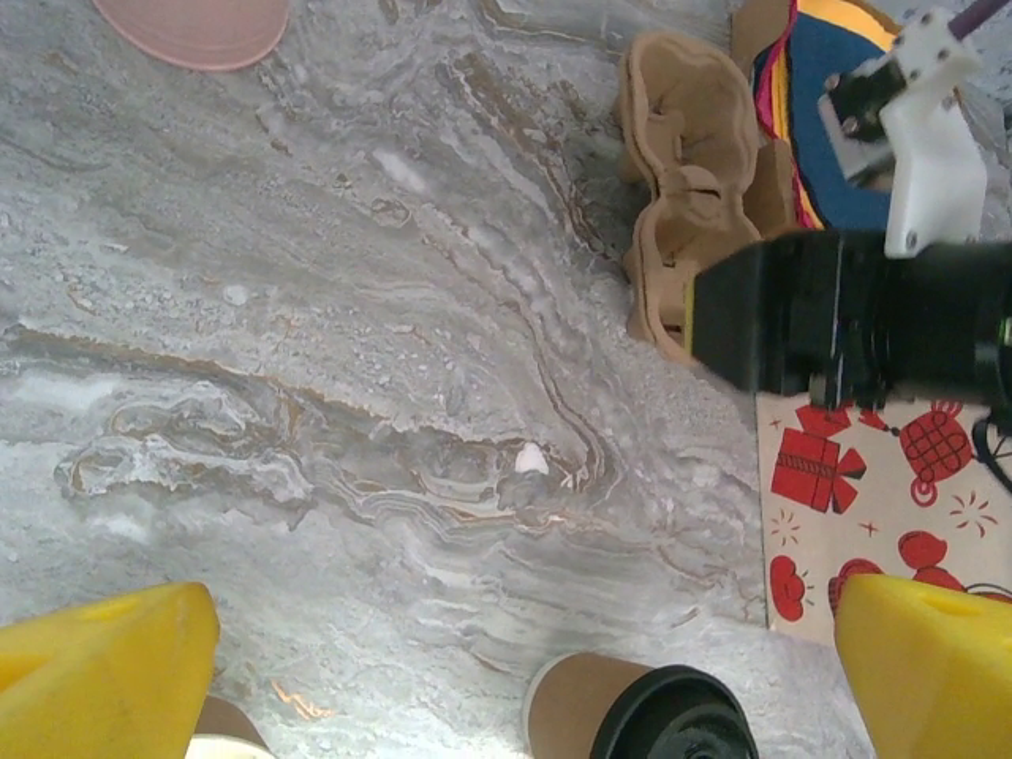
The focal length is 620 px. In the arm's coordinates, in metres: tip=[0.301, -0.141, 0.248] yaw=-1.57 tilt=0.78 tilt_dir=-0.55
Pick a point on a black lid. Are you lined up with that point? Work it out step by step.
Black lid: at (675, 712)
Where the gripper would land, going straight down: (297, 536)
Error right in the picture: about 0.142 m
Error up in the picture: about -0.069 m
Picture right, in the arm's axes = (cos(yaw), sin(yaw)) = (cos(-1.57), sin(-1.57)) = (0.001, -1.000)
Picture up, in the arm's axes = (-sin(yaw), cos(yaw)) = (1.000, 0.001)
Move = error right * picture right + error up * picture up = 0.142 * (0.001, -1.000) + (-0.069) * (1.000, 0.001) = (-0.069, -0.142) m
Goal = tip + move = (0.301, -0.141) + (-0.069, -0.142) = (0.232, -0.283) m
Length of the move = sqrt((-0.069)^2 + (-0.142)^2) = 0.158 m
Lined up (within 0.02 m)? 0.158 >= 0.02, so no
